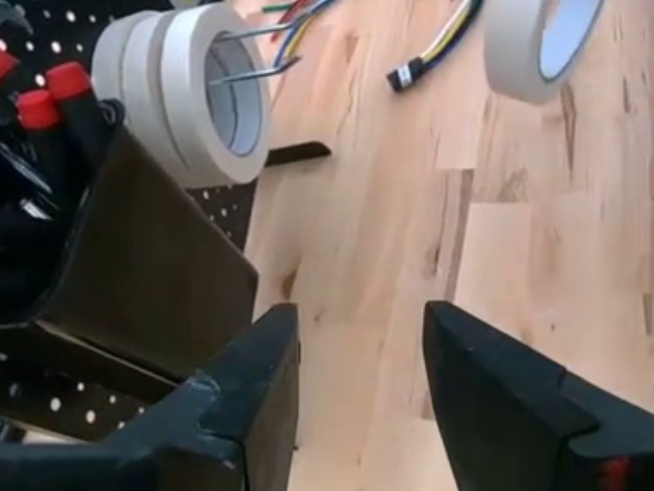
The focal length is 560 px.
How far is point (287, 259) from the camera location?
47.6cm

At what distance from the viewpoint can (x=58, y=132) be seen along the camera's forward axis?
0.667 feet

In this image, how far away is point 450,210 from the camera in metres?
0.437

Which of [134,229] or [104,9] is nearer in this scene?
[134,229]

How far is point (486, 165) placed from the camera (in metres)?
0.445

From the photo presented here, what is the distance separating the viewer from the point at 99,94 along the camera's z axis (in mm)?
326

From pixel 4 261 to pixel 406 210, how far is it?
12.08 inches

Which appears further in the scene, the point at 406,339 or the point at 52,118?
the point at 406,339

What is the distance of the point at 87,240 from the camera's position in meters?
0.197

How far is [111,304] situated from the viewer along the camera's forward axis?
20.8 centimetres

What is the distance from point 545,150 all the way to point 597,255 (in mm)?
97

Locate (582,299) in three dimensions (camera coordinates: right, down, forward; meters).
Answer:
(0.164, 0.035, 0.367)

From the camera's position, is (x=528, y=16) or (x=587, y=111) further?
(x=587, y=111)

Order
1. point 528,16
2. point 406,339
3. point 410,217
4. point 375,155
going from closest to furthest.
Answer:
point 528,16 < point 406,339 < point 410,217 < point 375,155

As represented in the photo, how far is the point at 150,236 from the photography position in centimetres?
22.9

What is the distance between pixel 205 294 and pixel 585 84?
35.0cm

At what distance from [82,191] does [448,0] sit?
0.462 meters

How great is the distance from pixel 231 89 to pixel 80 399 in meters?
0.230

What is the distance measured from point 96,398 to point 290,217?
0.238m

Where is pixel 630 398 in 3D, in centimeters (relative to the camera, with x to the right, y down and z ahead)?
(17.5, 8.8, 32.9)

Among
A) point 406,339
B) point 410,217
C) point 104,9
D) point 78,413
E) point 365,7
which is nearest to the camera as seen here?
point 78,413

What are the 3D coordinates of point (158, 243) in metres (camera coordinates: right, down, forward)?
(-0.071, -0.001, 0.236)

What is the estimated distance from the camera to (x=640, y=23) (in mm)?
453
